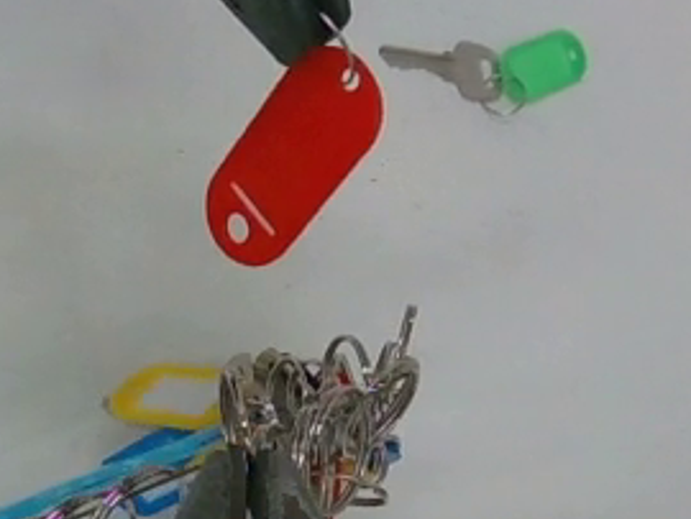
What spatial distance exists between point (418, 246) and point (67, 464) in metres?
0.150

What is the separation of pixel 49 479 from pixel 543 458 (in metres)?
0.178

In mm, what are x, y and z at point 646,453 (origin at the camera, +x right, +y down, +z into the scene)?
(114, 75, 385)

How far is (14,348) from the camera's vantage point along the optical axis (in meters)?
0.295

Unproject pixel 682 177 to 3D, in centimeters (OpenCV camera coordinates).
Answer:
(14.0, -3.3, 43.7)

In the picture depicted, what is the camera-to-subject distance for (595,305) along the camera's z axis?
0.396 m

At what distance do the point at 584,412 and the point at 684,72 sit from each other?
6.64 inches

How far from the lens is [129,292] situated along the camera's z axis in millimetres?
316

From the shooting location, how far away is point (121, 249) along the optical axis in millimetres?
320

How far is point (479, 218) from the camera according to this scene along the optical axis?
38.5 cm

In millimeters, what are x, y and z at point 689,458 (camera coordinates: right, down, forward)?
(133, 78, 393)

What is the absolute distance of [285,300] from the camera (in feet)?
1.113

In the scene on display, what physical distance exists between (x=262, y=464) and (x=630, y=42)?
361mm

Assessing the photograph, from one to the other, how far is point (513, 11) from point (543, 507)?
201 mm

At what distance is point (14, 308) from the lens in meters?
0.299

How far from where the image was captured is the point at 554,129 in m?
0.414

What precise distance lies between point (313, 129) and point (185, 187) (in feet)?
0.528

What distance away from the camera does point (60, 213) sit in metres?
0.314

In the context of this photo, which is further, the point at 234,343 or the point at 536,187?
the point at 536,187
